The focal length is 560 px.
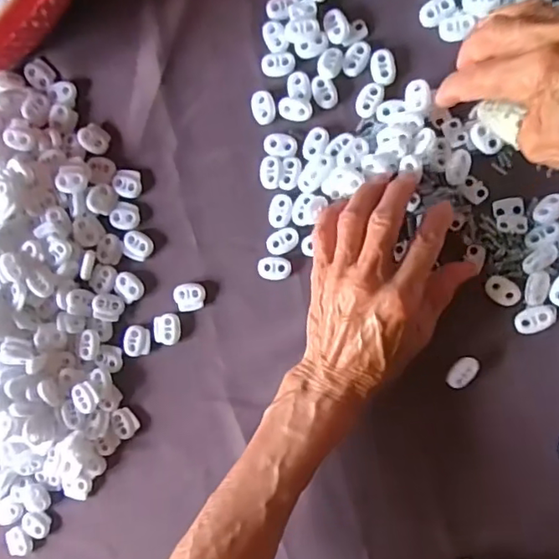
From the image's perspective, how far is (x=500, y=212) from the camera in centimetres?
36.6

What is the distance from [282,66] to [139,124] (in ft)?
0.36

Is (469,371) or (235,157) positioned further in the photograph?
(235,157)

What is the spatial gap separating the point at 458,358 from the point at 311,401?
3.93 inches

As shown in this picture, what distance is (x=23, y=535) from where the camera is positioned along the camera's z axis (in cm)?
40.7

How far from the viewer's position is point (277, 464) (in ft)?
1.07

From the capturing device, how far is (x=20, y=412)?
1.280 feet

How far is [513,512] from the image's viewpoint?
1.151 feet

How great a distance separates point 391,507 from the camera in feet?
1.19

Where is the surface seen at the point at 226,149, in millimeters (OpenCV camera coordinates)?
(-37, -90, 402)

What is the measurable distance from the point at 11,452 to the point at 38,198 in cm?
18.4

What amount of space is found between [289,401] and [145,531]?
15.5 cm

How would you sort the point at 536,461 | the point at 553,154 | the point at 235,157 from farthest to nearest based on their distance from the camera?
1. the point at 235,157
2. the point at 536,461
3. the point at 553,154

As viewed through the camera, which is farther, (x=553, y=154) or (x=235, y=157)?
(x=235, y=157)

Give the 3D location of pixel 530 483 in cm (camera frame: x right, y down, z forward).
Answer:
(16.1, 13.1, 35.1)

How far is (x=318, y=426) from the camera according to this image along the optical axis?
1.089 feet

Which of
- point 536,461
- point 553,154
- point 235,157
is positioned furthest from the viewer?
point 235,157

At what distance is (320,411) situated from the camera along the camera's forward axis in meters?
0.33

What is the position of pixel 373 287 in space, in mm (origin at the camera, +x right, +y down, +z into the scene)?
(54, 5, 325)

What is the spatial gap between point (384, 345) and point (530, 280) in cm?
10.3

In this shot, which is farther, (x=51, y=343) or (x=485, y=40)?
(x=51, y=343)

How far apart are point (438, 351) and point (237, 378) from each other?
13.8cm

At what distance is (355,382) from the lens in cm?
33.5
